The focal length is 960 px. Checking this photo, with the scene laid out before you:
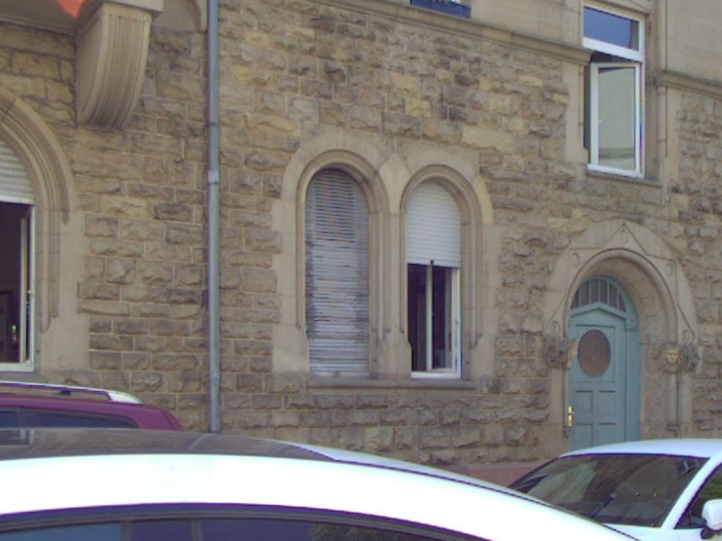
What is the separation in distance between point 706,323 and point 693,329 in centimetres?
27

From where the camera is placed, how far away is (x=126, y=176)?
854 cm

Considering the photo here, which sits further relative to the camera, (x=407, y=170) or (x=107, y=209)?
(x=407, y=170)

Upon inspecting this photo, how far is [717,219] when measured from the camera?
12.8 m

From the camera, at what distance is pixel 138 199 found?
854 cm

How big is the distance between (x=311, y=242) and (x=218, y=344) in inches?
59.2

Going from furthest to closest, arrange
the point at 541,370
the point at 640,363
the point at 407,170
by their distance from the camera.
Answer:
the point at 640,363 → the point at 541,370 → the point at 407,170

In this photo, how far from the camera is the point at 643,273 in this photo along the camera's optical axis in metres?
12.1

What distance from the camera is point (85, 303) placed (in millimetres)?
8139

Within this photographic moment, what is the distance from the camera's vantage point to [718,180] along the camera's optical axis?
12.8m

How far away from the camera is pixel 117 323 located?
8.26 m

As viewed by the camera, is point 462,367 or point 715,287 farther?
point 715,287

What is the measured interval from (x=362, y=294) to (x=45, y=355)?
333cm

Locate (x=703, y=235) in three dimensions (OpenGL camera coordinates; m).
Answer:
(4.37, 0.40, -12.57)

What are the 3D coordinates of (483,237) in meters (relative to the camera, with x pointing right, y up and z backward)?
(1.33, 0.32, -10.62)

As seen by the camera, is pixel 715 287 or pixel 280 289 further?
pixel 715 287

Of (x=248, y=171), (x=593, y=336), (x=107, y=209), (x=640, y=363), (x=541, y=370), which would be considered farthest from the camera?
(x=593, y=336)

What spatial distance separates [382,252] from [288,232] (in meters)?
1.10

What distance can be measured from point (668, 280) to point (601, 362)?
1277 millimetres

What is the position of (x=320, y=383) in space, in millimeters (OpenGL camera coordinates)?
(-402, -1067, -9302)

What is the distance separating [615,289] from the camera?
484 inches

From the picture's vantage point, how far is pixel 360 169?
9.95 meters

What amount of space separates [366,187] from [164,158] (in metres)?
2.20
